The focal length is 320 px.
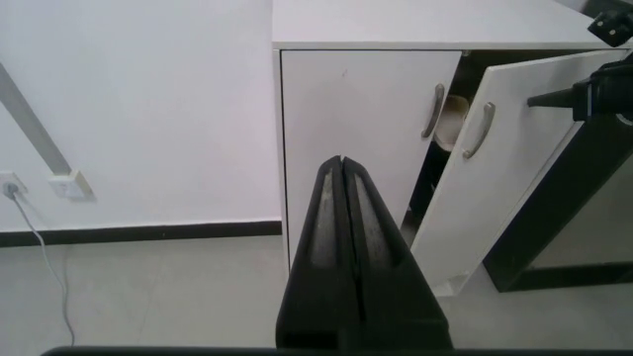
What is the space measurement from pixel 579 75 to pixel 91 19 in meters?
0.864

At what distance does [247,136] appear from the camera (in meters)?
0.860

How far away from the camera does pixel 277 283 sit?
102.9 centimetres

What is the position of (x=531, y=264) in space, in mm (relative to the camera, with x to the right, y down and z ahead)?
(611, 234, 908)

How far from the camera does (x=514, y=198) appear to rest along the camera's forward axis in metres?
0.686

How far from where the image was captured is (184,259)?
3.500ft

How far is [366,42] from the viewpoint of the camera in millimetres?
415

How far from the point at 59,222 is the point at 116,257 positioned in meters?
0.200

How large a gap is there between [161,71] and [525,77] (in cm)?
69.5

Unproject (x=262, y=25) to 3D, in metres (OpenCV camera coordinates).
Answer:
(-0.108, -0.324, 0.669)

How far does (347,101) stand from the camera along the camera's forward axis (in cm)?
47.8

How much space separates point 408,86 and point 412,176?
0.195 meters

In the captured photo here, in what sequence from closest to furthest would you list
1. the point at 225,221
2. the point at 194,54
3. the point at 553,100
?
the point at 553,100
the point at 194,54
the point at 225,221

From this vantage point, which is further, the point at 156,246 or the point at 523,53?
the point at 156,246

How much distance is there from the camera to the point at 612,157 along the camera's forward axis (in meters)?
0.650

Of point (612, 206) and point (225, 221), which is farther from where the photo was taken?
point (225, 221)

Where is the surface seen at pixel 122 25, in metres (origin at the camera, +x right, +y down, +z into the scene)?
(-0.386, -0.313, 0.646)

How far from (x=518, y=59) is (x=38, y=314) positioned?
1.327 meters

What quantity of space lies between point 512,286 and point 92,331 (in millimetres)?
1281

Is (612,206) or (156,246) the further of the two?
(156,246)

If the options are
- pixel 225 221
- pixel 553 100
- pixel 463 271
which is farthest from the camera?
pixel 225 221

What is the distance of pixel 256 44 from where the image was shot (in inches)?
27.30

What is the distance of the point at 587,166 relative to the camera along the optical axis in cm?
70.1
